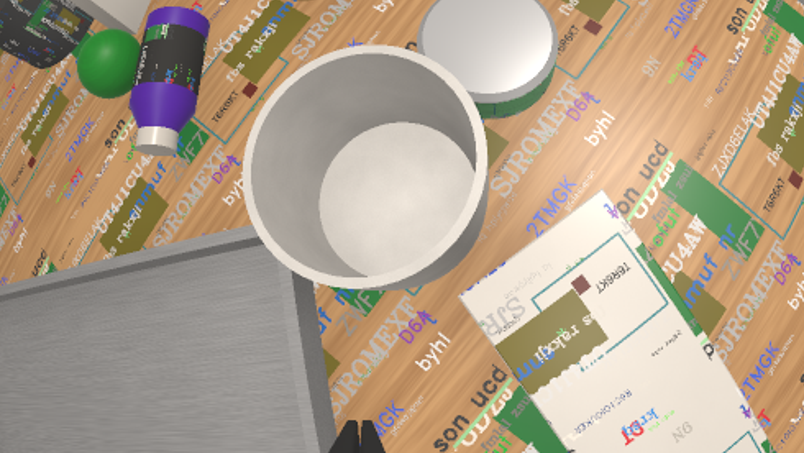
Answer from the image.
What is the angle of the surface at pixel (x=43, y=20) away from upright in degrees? 0°
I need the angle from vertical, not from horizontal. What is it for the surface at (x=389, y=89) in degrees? 1°
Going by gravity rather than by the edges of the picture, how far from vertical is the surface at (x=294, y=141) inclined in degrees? 1°
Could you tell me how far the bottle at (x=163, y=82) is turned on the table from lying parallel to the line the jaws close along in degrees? 87°
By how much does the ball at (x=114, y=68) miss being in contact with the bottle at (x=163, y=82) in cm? 0.8 centimetres
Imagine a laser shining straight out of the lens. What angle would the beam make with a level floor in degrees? 76°
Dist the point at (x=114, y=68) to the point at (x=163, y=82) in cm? 6.0 centimetres
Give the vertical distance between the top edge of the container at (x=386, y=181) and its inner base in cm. 8.9 centimetres
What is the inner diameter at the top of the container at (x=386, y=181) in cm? 10.6 centimetres
